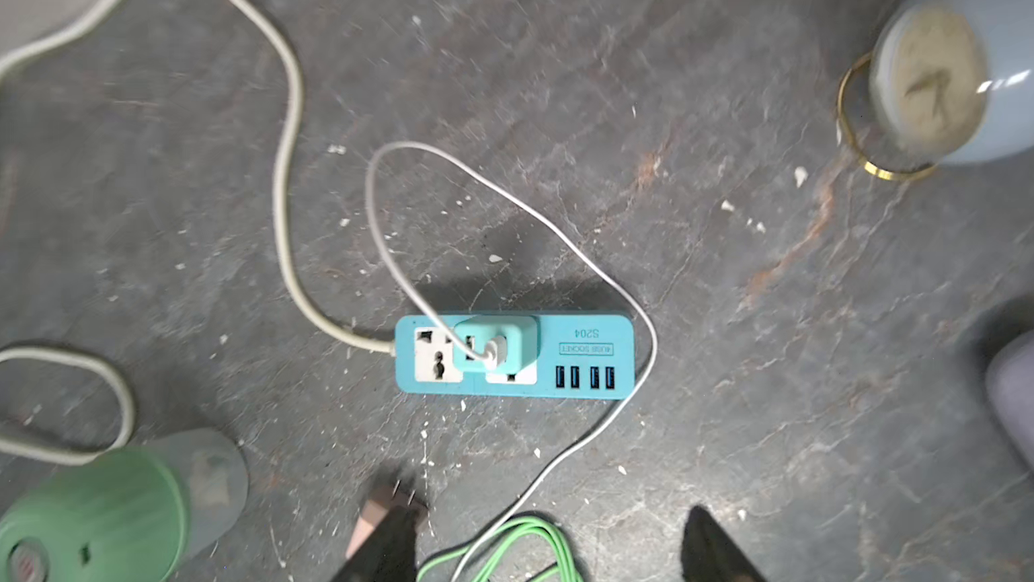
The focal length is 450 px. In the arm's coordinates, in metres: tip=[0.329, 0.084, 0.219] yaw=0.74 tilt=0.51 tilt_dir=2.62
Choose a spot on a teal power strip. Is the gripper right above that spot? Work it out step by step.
Teal power strip: pixel (584, 367)
Where the gripper would land: (607, 365)
Error right in the picture ≈ -0.015 m
Error up in the picture ≈ -0.001 m
Picture right, in the arm's axes = (cos(yaw), sin(yaw)) = (cos(0.74), sin(0.74)) = (0.738, 0.674)
Picture up, in the arm's axes = (-sin(yaw), cos(yaw)) = (-0.674, 0.738)
Move = error right × picture right + error up × picture up = -0.015 × (0.738, 0.674) + (-0.001) × (-0.674, 0.738) = (-0.010, -0.011) m
Goal = tip + move = (0.329, 0.084) + (-0.010, -0.011) = (0.319, 0.073) m
Length of the move = √((-0.010)² + (-0.011)²) = 0.015 m
Lined up (within 0.02 m)? 0.015 < 0.02, so yes
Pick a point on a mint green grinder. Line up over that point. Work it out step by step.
Mint green grinder: pixel (95, 538)
Where the gripper would land: (607, 365)
Error right in the picture ≈ -0.283 m
Error up in the picture ≈ -0.090 m
Picture right, in the arm's axes = (cos(yaw), sin(yaw)) = (cos(0.74), sin(0.74)) = (0.738, 0.674)
Picture up, in the arm's axes = (-sin(yaw), cos(yaw)) = (-0.674, 0.738)
Move = error right × picture right + error up × picture up = -0.283 × (0.738, 0.674) + (-0.090) × (-0.674, 0.738) = (-0.148, -0.257) m
Goal = tip + move = (0.329, 0.084) + (-0.148, -0.257) = (0.181, -0.173) m
Length of the move = √((-0.148)² + (-0.257)²) = 0.297 m
Lined up before moving (within 0.02 m)? 0.297 ≥ 0.02, so no
